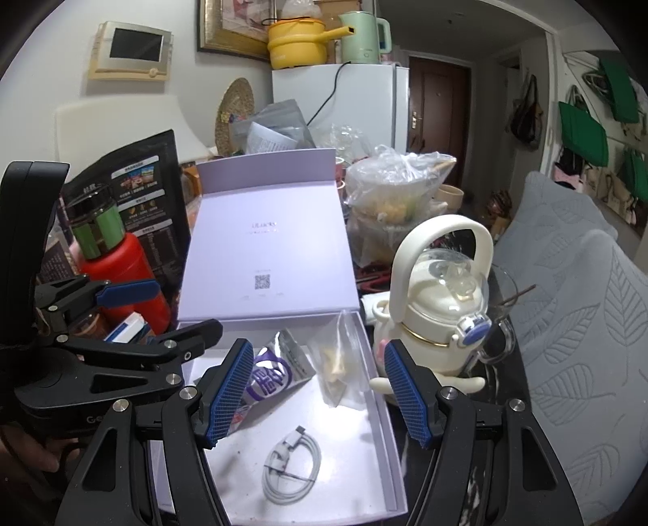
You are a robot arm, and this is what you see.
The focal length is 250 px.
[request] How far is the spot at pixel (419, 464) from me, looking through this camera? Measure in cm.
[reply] The spot at pixel (419, 464) sits 18.3cm from the camera.
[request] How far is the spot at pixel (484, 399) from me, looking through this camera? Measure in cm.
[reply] The spot at pixel (484, 399) sits 22.8cm from the camera.
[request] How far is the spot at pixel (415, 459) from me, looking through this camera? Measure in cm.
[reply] The spot at pixel (415, 459) sits 18.8cm from the camera.
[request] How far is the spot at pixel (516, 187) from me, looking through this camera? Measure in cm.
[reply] The spot at pixel (516, 187) sits 156.4cm from the camera.
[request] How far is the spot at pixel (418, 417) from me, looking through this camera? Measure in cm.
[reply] The spot at pixel (418, 417) sits 7.3cm from the camera.
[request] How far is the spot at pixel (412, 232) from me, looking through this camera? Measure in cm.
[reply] The spot at pixel (412, 232) sits 15.9cm from the camera.
